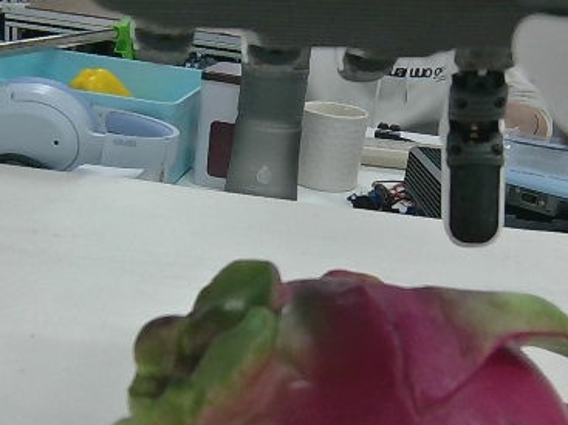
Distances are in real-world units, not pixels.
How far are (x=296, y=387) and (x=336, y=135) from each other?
69.5 cm

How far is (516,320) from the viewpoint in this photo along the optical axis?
6.60 inches

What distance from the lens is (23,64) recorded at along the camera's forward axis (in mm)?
903

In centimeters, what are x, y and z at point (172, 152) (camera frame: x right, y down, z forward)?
(-10.2, -5.5, 65.7)

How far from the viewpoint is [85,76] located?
86.0 centimetres

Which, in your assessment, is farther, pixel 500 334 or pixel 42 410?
pixel 42 410

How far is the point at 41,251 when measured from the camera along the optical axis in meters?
0.426

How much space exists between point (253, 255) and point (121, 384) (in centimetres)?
16.0

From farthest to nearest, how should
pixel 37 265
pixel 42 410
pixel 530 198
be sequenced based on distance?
pixel 530 198, pixel 37 265, pixel 42 410

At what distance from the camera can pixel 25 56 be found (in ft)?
2.955

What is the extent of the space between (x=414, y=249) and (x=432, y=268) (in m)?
0.031

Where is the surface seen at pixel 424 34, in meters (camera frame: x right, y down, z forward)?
(0.019, -0.024, 0.095)

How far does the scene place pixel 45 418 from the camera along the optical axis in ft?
0.931

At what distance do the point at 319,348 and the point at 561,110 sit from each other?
90 mm

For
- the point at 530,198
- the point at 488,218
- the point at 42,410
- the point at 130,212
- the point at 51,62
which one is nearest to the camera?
the point at 488,218

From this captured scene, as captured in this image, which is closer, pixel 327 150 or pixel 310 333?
pixel 310 333

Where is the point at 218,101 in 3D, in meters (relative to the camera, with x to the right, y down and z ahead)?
(-0.071, -0.122, 0.785)

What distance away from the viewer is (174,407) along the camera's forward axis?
157 millimetres

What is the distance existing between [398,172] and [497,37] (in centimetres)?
89.6

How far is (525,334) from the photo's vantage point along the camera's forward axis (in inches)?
6.57

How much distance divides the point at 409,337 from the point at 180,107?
0.623 meters

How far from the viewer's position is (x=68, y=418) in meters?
0.285
